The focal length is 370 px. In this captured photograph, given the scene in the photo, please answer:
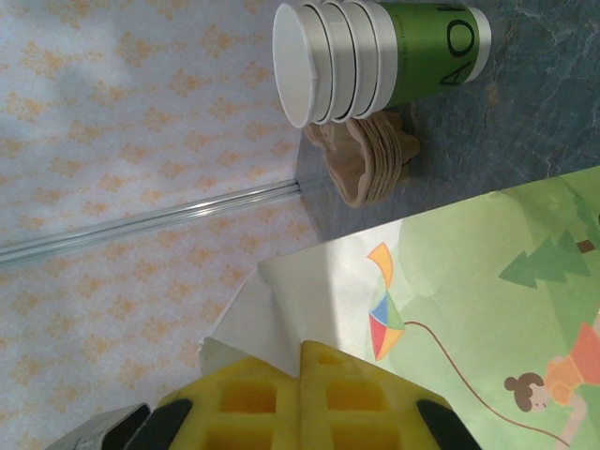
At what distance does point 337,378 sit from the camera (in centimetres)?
7.1

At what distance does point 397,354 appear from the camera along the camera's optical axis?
0.417 ft

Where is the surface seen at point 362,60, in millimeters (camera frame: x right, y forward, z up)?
(40, 250, 110)

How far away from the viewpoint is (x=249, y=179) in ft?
3.021

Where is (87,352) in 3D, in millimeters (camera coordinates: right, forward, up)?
(-442, 742, -268)

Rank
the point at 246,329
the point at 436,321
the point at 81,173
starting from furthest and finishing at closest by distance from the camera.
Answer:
1. the point at 81,173
2. the point at 436,321
3. the point at 246,329

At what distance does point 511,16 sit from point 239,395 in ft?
1.052

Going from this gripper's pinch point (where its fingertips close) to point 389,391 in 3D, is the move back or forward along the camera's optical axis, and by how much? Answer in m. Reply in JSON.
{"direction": "back", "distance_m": 0.026}

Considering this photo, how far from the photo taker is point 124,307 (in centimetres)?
79.4

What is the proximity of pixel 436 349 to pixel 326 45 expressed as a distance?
198 millimetres

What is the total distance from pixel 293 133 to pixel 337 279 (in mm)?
743

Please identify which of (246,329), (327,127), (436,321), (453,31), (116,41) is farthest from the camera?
(116,41)

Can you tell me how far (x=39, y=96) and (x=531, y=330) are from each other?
2.263ft

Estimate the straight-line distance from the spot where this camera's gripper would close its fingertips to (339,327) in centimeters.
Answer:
2.7

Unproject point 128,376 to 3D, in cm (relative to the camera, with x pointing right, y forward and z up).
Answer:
(-35.0, 72.8, -30.9)

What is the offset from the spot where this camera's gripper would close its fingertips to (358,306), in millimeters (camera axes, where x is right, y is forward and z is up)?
(18, 31, 7)

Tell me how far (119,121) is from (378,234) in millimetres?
652

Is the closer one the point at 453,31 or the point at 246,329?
the point at 246,329

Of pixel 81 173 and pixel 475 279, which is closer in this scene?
pixel 475 279

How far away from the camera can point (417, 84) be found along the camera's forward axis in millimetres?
283

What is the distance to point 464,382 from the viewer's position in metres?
0.132

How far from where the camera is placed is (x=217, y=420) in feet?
0.193

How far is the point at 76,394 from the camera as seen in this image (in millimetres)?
702

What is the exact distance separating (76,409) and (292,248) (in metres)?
0.545

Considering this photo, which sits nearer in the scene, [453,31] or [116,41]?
[453,31]

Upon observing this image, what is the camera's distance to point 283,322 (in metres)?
0.089

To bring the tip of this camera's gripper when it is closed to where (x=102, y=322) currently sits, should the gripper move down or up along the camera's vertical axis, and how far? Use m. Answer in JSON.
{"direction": "down", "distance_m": 0.180}
